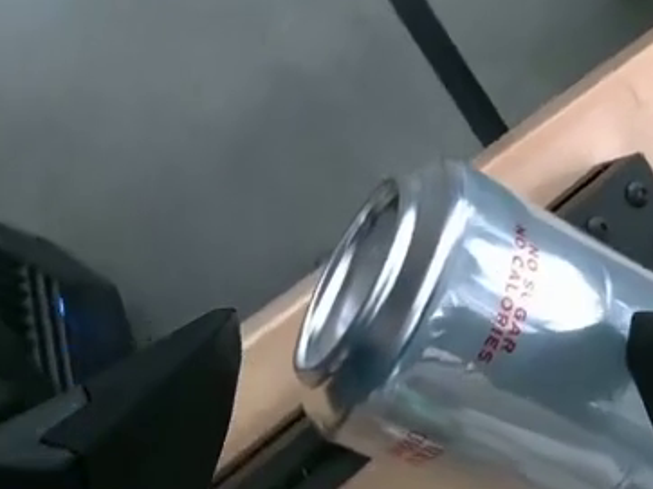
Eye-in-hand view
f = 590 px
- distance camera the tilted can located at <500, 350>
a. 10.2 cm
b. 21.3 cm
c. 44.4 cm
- a.
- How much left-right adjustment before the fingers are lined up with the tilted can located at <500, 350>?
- Right 0.8 cm
